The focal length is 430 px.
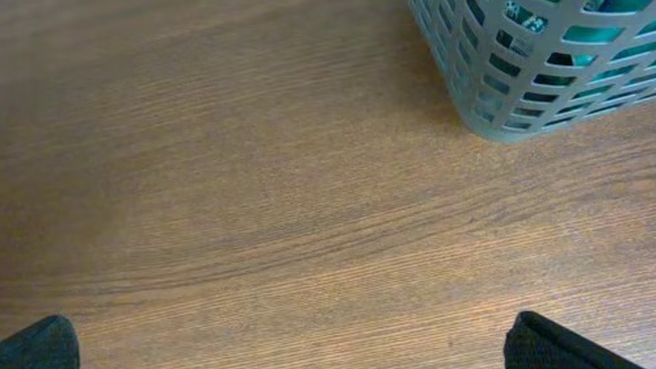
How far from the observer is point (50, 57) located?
0.450m

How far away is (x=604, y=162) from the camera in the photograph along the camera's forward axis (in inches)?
14.04

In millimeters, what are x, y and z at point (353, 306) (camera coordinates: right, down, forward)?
(19, 95, 333)

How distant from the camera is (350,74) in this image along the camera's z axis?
16.02 inches

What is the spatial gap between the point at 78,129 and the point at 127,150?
0.065 m

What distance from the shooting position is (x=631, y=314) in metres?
0.316

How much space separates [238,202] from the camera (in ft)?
1.218

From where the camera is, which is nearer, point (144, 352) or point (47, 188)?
point (144, 352)

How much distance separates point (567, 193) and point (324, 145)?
201 millimetres

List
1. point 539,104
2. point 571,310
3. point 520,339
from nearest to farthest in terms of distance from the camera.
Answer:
point 520,339 → point 539,104 → point 571,310

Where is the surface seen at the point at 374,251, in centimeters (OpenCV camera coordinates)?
(3.7, 5.4, 34.7)

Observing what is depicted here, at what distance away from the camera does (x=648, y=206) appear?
342 mm

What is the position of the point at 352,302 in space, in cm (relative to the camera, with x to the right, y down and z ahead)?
(1.8, 9.2, 33.4)

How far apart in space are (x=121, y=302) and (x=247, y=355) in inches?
4.69

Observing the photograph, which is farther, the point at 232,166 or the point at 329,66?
the point at 329,66

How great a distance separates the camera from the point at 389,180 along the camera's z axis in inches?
14.43

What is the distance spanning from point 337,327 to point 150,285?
16.2 cm

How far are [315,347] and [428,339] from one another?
0.085 meters

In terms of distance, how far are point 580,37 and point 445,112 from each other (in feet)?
0.568

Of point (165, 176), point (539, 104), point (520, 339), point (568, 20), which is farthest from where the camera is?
point (165, 176)

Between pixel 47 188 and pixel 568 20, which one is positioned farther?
pixel 47 188

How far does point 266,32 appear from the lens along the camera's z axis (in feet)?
1.423

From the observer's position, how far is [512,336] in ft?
0.315
